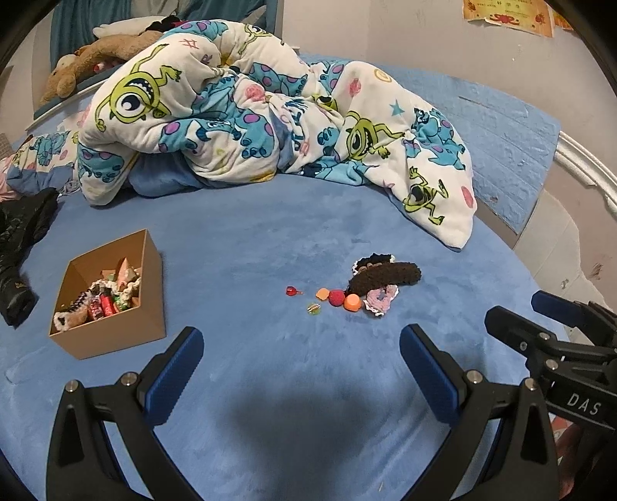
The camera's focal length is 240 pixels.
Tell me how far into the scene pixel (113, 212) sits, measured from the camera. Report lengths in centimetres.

55 centimetres

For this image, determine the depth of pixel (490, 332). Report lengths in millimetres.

107 millimetres

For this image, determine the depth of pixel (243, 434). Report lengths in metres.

0.21 metres

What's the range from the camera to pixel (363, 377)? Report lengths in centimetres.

26 centimetres

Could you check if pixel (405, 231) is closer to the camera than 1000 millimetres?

yep

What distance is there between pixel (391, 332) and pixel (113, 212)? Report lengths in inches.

31 inches

